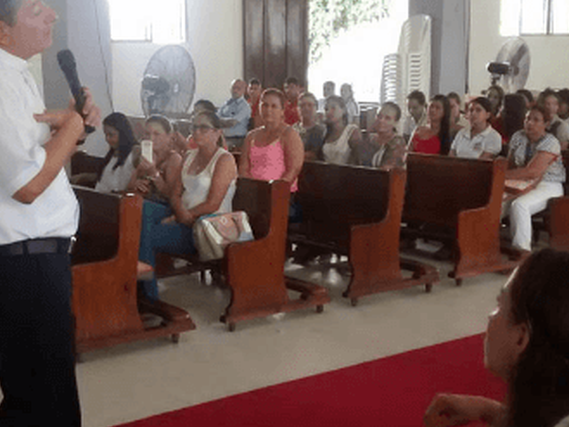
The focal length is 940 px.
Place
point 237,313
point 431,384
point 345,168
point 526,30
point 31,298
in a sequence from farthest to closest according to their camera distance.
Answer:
point 526,30 → point 345,168 → point 237,313 → point 431,384 → point 31,298

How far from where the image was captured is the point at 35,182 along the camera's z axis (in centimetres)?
201

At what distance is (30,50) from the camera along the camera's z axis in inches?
83.7

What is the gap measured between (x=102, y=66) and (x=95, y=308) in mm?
4715

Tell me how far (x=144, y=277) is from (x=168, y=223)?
68 centimetres

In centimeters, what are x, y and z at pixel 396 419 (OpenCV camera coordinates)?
(41, 76, 347)

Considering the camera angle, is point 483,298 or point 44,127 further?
point 483,298

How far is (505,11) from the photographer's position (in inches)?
619

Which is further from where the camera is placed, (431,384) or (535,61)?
(535,61)

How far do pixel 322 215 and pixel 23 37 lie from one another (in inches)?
151

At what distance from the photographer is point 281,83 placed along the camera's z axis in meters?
13.4

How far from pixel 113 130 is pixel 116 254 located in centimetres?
139

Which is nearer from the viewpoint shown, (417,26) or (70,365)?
(70,365)

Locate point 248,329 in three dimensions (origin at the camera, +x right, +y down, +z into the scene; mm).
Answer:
(-180, 575, 4629)

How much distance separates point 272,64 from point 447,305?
8.54 metres

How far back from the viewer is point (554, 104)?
23.6 feet

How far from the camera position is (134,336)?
4.22 meters

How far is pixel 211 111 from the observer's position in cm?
557

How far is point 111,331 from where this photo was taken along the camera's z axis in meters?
4.18

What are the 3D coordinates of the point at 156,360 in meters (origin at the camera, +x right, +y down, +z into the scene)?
(-0.57, 0.66, 4.14)

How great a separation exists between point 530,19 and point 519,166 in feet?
34.5

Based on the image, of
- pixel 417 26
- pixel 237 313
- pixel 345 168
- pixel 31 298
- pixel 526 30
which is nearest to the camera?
pixel 31 298

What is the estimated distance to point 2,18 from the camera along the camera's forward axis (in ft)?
6.78
